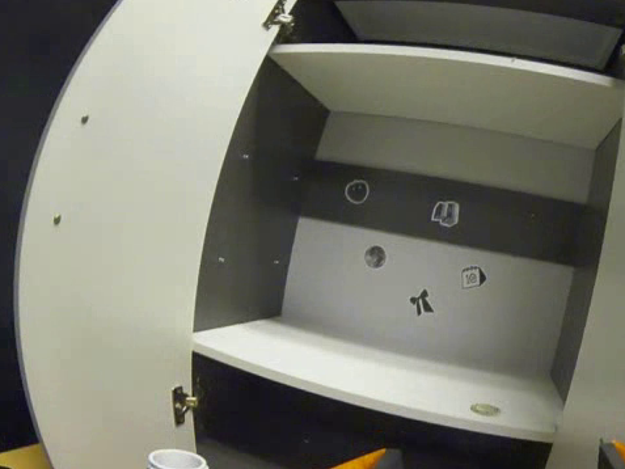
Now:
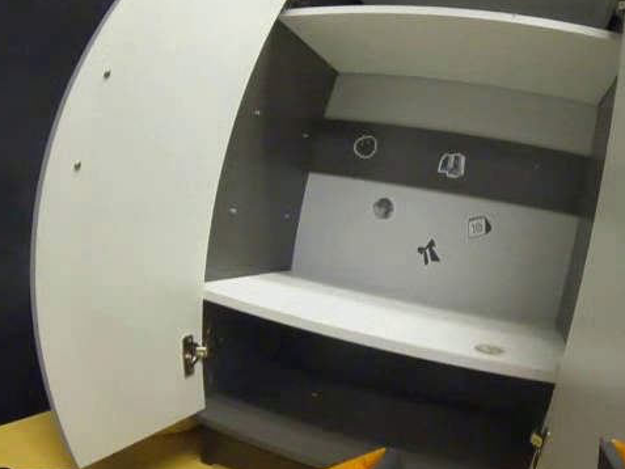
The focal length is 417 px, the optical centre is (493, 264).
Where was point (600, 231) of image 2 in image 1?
[602, 296]
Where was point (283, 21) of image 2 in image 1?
[273, 57]
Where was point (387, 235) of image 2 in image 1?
[379, 284]
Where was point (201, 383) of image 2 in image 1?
[191, 433]
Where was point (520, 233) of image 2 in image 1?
[515, 285]
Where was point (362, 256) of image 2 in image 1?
[353, 306]
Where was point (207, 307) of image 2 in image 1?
[196, 358]
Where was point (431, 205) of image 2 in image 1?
[424, 254]
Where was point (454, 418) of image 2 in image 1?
[446, 468]
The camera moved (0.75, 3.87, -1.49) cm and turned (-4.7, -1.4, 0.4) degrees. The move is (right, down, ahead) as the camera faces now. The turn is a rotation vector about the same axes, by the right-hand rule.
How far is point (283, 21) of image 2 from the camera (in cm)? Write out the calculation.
Same point in image 1: (273, 57)
Lens distortion: too large to triangulate
Depth by eye ≈ 44.8 cm
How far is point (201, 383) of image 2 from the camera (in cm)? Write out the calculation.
Same point in image 1: (191, 433)
Lens distortion: too large to triangulate
Depth by eye ≈ 46.3 cm
